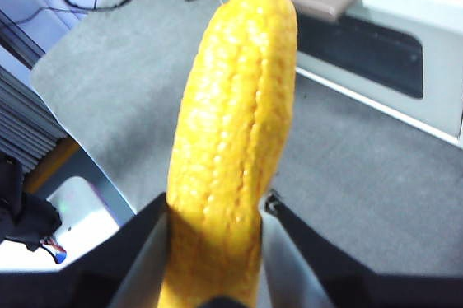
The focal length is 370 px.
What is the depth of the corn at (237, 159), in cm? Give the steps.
Actual span ~ 3.4 cm
Endpoints: (173, 146), (277, 167)
Apparent span = sqrt((277 - 173)**2 + (167 - 146)**2) = 106 px
Depth = focal length * actual span / apparent span = 370 * 3.4 / 106 = 11.9 cm
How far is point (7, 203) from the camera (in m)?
0.429
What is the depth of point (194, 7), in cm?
68.7
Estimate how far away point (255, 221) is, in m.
0.115
